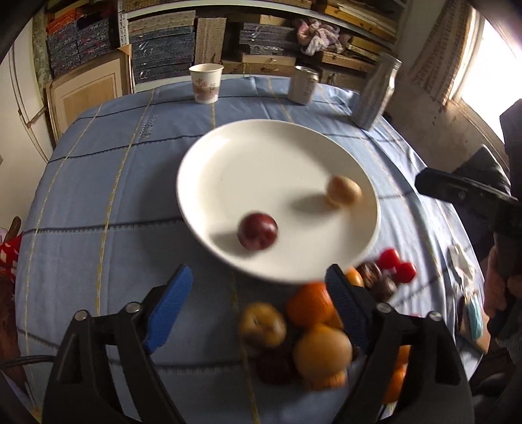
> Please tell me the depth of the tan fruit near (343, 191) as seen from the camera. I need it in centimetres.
22.9 cm
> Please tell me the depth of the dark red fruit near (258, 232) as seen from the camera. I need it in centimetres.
18.1 cm
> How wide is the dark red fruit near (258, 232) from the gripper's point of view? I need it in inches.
1.5 in
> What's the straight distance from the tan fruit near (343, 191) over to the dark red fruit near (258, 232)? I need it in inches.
4.8 in
